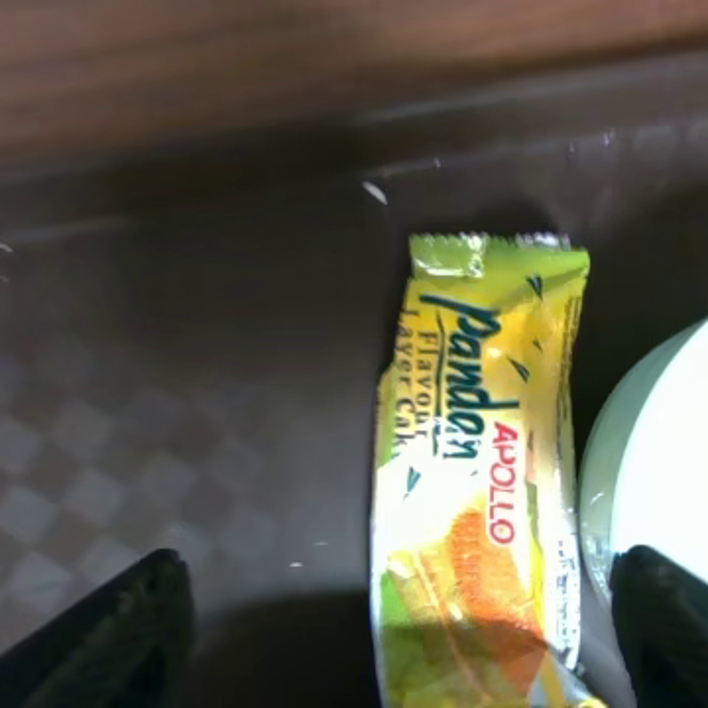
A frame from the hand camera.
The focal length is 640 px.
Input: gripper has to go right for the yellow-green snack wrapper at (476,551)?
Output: Yep
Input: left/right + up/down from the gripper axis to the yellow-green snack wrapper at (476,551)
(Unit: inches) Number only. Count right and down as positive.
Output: 0.8, 1.7
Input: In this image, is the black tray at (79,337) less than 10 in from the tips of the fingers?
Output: Yep
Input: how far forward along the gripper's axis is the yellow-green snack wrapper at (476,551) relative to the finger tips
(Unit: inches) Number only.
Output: 2.0
